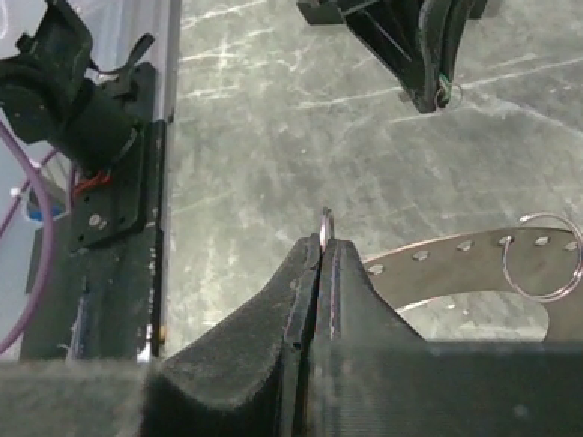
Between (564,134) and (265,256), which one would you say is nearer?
(564,134)

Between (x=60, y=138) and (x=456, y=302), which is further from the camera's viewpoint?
(x=60, y=138)

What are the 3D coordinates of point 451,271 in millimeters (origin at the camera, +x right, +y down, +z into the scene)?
(92, 30, 369)

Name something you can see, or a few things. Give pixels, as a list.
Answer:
- split ring (577, 239)
- keyring (465, 265)

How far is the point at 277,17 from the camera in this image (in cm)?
58.8

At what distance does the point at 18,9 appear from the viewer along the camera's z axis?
17.84 inches

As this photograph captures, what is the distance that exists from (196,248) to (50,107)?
152mm

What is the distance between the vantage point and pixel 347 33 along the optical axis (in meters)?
0.527

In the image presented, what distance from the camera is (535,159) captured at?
0.378 metres

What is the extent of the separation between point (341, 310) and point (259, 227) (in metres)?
0.367

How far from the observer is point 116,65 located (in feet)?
2.209

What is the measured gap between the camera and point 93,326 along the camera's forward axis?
1.616ft

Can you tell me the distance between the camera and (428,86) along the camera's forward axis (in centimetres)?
37.2

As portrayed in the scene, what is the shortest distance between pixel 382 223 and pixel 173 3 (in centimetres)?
40.5

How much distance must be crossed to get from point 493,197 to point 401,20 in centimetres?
11.8

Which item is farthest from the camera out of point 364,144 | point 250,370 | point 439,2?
point 364,144

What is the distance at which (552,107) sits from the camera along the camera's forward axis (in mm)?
391

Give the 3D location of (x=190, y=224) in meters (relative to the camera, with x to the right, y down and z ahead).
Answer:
(-0.075, 0.004, 0.501)
